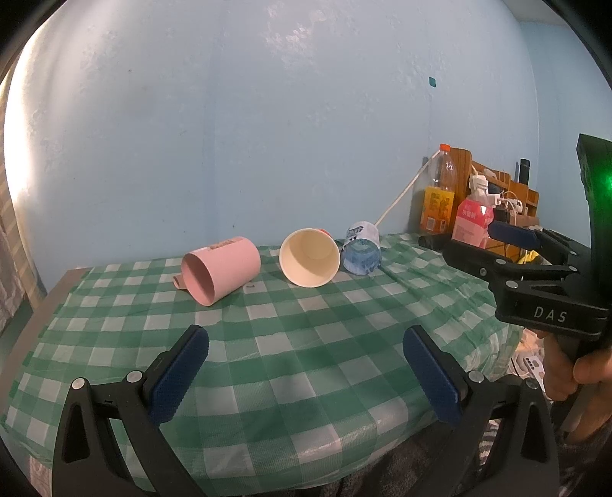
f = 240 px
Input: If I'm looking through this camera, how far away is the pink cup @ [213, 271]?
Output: The depth is 0.259 metres.
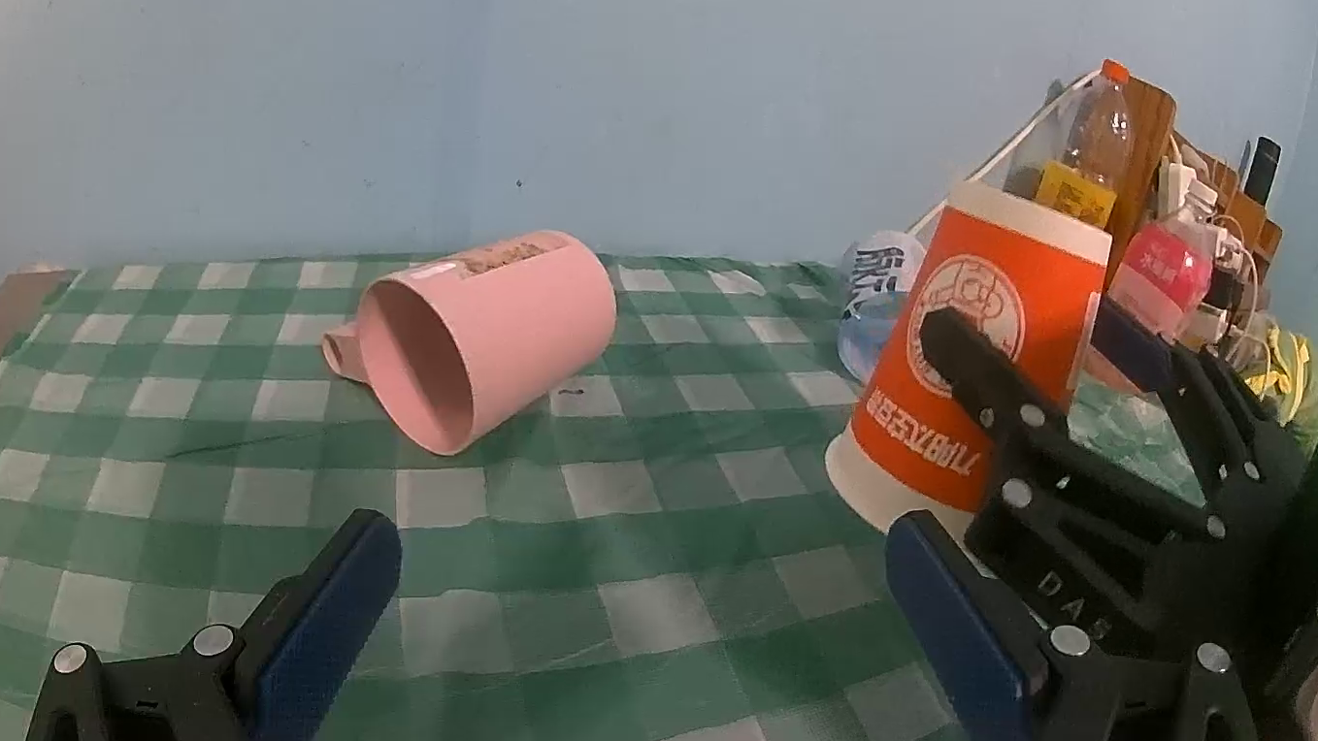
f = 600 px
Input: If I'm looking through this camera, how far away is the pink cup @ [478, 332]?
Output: The depth is 0.201 metres.
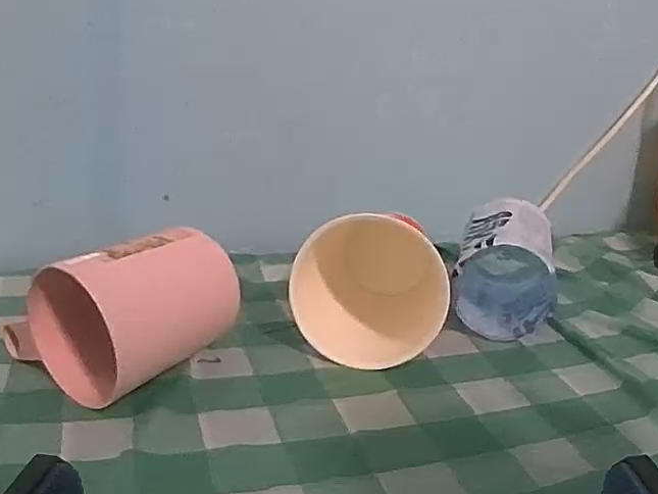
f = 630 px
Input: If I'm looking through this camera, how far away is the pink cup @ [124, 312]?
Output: The depth is 0.268 metres.
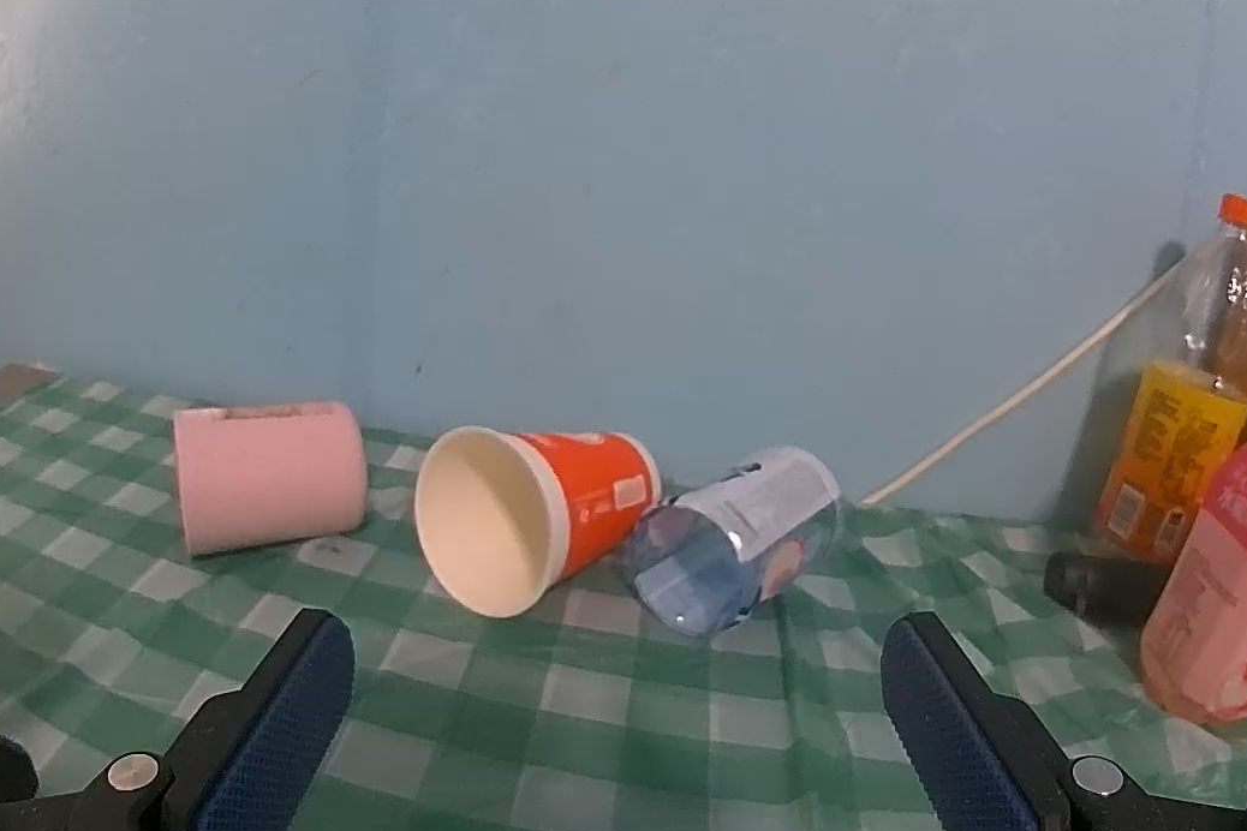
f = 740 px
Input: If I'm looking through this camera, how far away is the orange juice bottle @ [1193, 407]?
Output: The depth is 0.358 metres.
